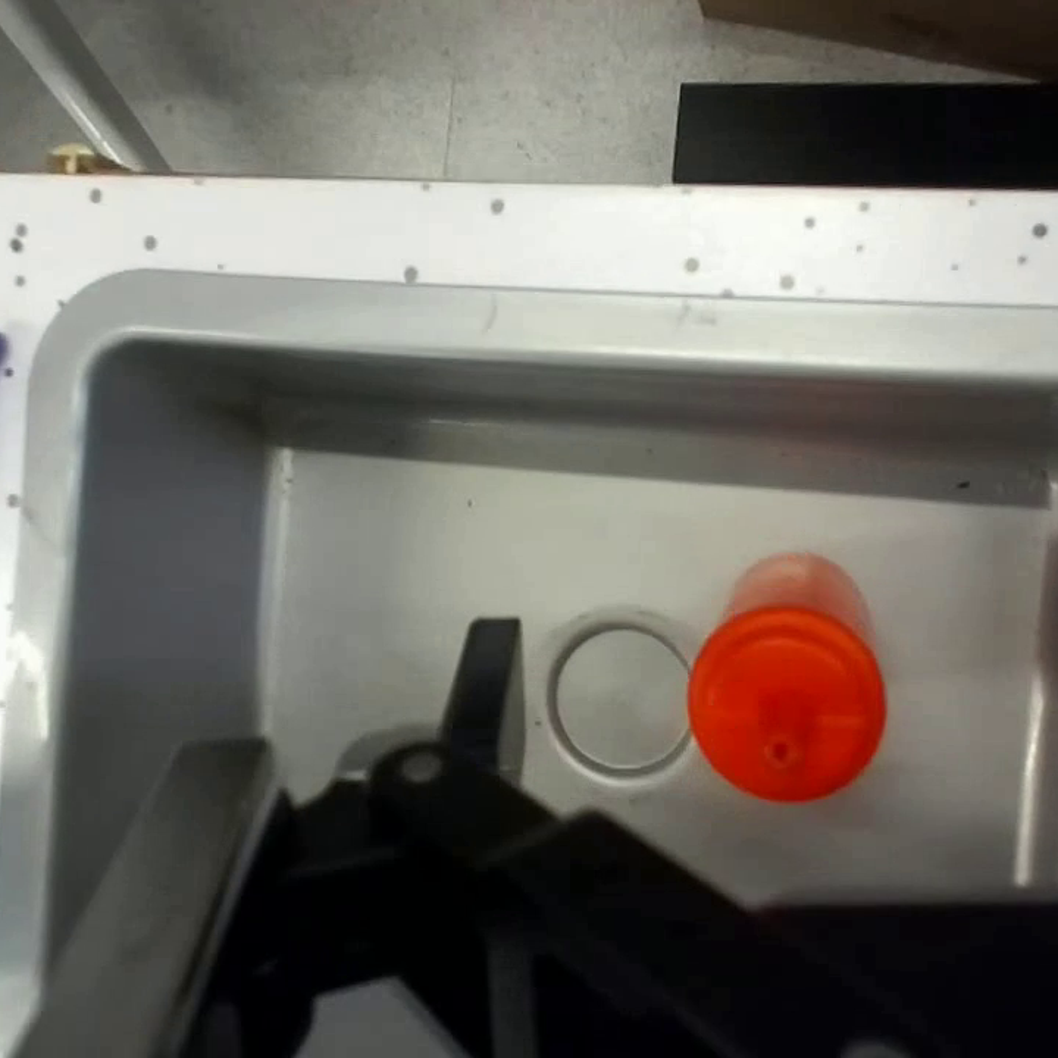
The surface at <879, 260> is 0 inches above the counter.
